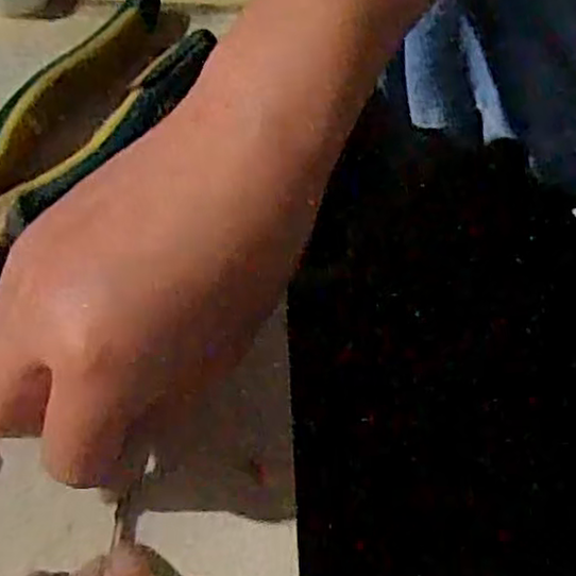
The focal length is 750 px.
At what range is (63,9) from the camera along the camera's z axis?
0.34 meters

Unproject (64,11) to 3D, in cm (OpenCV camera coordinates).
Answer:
(-10.2, -12.6, 33.6)

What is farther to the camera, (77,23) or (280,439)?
(77,23)

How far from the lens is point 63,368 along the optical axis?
0.20 metres

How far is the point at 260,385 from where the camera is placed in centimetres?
27.2

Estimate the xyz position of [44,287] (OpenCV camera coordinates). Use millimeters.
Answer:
(-65, 0, 200)

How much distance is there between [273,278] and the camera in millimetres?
231

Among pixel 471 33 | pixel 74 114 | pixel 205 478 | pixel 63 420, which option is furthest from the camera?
pixel 471 33

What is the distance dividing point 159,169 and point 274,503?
0.13m

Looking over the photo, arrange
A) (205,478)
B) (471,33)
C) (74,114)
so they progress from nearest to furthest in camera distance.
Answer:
1. (205,478)
2. (74,114)
3. (471,33)

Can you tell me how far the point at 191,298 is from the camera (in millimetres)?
208

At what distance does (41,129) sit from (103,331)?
0.14 meters

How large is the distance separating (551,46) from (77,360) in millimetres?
274

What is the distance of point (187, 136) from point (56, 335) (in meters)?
0.07

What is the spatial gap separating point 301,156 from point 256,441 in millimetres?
110

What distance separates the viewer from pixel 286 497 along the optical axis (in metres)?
0.28

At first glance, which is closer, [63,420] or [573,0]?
[63,420]

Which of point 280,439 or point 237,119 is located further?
point 280,439

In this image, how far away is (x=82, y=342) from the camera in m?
0.19

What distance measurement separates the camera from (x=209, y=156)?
21.3 cm

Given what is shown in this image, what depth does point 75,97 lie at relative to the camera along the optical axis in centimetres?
30.7

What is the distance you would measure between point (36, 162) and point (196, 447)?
5.03 inches

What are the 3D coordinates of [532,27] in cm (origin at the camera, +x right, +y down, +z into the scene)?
(11.5, -12.2, 34.5)
